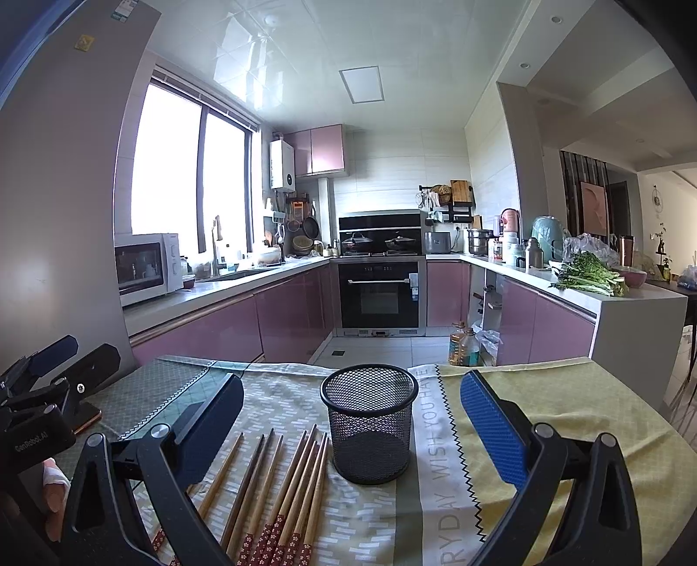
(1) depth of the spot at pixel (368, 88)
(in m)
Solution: about 1.71 m
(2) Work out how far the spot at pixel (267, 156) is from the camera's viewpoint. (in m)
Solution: about 2.28 m
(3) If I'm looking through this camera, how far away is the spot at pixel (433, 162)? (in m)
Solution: about 2.58 m
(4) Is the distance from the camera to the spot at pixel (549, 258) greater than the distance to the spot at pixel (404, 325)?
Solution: no
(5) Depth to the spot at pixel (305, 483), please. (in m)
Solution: about 0.21 m
